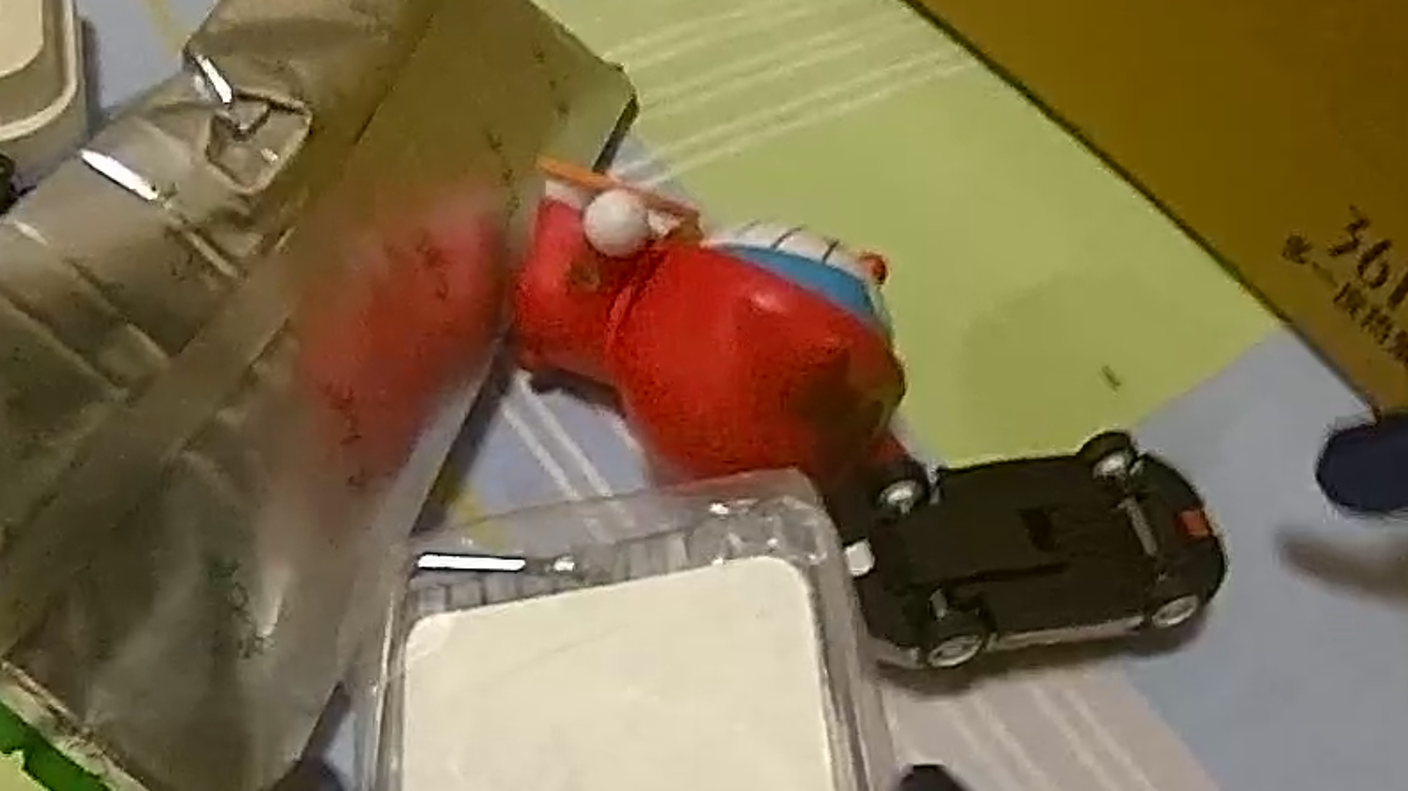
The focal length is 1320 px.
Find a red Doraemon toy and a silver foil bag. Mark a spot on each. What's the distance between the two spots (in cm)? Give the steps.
Red Doraemon toy: at (742, 350), depth ~ 18.9 cm
Silver foil bag: at (133, 461), depth ~ 16.9 cm
Difference across the image ~ 8.5 cm
Depth difference = 18.9 - 16.9 = 2.0 cm
Straight-line distance = sqrt(difference across the image**2 + depth difference**2) = sqrt(8.5**2 + 2.0**2) = 8.7 cm
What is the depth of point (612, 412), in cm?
23.3
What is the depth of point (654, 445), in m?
0.20
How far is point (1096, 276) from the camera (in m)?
0.26
